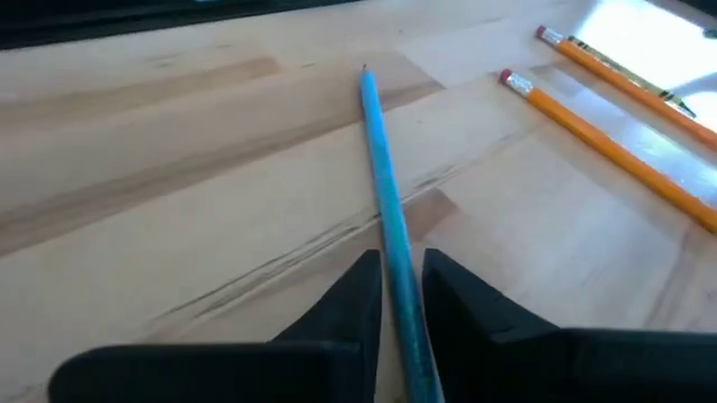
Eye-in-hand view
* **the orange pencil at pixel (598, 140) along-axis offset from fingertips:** 8 centimeters.
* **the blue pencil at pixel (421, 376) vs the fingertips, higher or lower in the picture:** Lower.
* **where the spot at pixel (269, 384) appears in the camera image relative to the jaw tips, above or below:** Below.
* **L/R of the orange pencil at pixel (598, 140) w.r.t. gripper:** Right.
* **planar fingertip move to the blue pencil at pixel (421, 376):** 0 centimeters right; 2 centimeters down.
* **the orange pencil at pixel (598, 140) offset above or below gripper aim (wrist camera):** 2 centimeters up.
